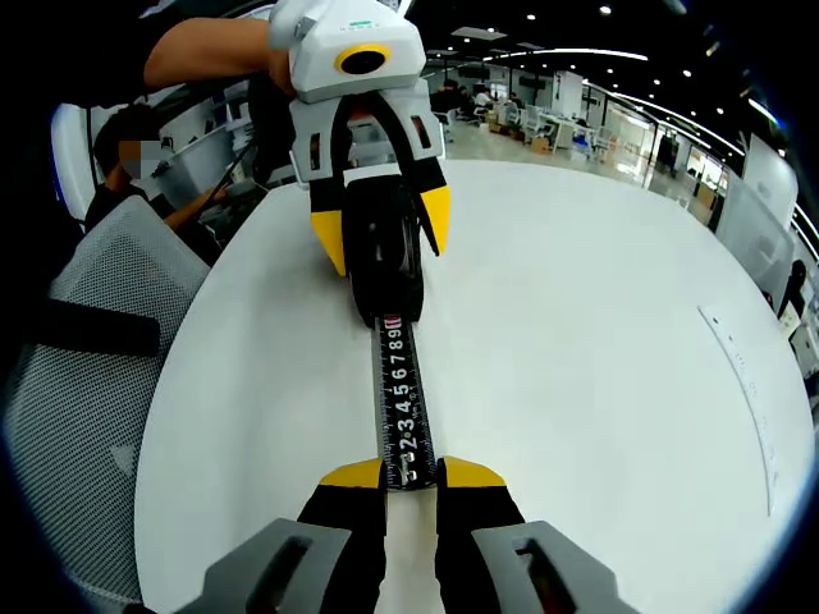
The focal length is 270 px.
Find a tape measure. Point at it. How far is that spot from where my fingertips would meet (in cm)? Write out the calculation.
Where the fingertips would meet: pixel (421, 448), depth: about 12.5 cm
Tape measure: pixel (407, 453), depth: about 11.7 cm
Forward = object depth - fingertip depth = 11.7 - 12.5 = -0.8 cm
Right of the fingertips: about -0.7 cm
Down from the fingertips: about -0.2 cm
Distance = sqrt(forward^2 + right^2 + down^2) = sqrt((-0.8)^2 + (-0.7)^2 + (-0.2)^2) = 1.1 cm
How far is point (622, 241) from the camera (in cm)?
26.7
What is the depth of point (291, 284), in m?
0.234
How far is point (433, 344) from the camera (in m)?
0.183
